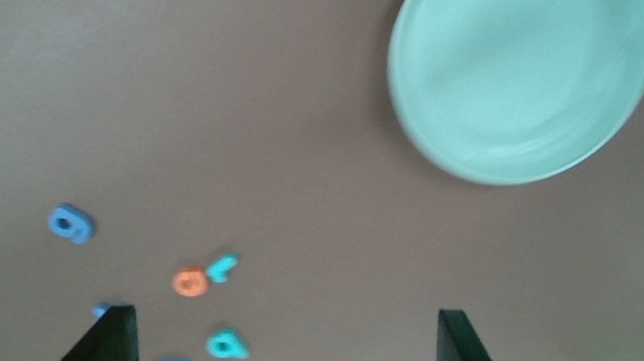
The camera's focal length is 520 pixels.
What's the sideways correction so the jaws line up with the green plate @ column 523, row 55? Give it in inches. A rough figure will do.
right by 7 inches
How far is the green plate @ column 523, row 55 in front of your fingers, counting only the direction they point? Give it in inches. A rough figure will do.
10 inches
